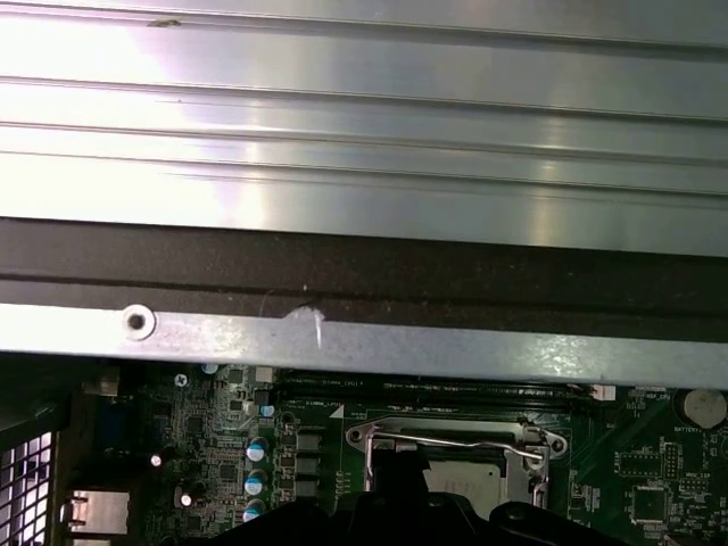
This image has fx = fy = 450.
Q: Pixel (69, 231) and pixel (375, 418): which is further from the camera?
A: Seen from the camera, of pixel (69, 231) and pixel (375, 418) the further one is pixel (375, 418).
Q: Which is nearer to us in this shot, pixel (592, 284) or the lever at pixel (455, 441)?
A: Checking pixel (592, 284) against the lever at pixel (455, 441), the one with less depth is pixel (592, 284).
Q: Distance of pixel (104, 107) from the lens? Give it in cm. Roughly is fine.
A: Pixel (104, 107) is at a depth of 23 centimeters.
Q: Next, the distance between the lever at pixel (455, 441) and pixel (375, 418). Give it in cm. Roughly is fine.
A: Measured in 3D, the distance from the lever at pixel (455, 441) to pixel (375, 418) is 4 centimeters.
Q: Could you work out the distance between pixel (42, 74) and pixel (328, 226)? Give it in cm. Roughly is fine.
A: The estimated distance from pixel (328, 226) to pixel (42, 74) is 17 centimeters.
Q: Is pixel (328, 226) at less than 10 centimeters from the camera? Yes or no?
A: no
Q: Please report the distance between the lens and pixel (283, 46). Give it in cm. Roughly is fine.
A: The photo places pixel (283, 46) at a depth of 23 centimeters.
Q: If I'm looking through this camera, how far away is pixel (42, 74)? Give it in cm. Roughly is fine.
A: In this image, the depth of pixel (42, 74) is roughly 23 centimeters.
